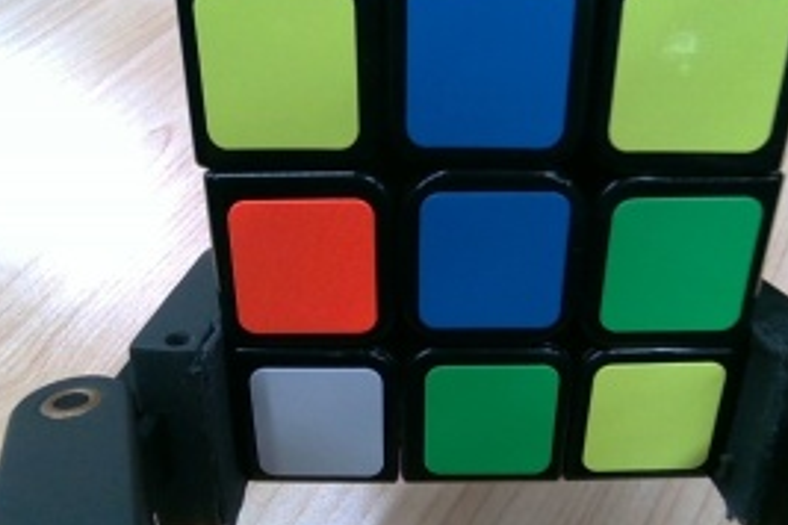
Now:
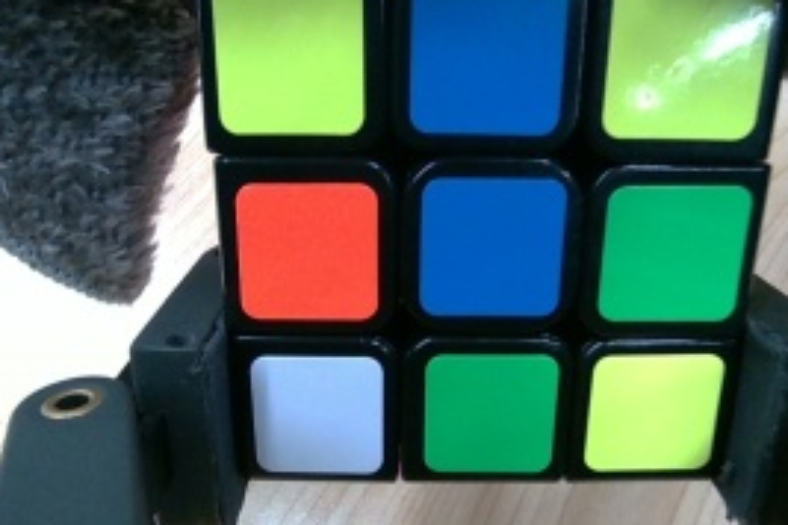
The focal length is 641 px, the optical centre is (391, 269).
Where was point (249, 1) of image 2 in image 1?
moved
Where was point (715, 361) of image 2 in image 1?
moved
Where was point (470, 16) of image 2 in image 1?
moved
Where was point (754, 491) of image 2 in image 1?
on the gripper
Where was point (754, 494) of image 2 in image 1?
on the gripper
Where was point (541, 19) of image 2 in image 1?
moved
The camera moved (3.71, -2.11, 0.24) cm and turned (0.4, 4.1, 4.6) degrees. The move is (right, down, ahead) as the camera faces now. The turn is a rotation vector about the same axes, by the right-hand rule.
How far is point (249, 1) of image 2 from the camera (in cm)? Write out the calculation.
Same point in image 1: it moved, so can't triangulate
Depth by eye ≈ 6.6 cm
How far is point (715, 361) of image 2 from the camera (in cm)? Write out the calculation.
Same point in image 1: it moved, so can't triangulate
Depth by eye ≈ 7.8 cm
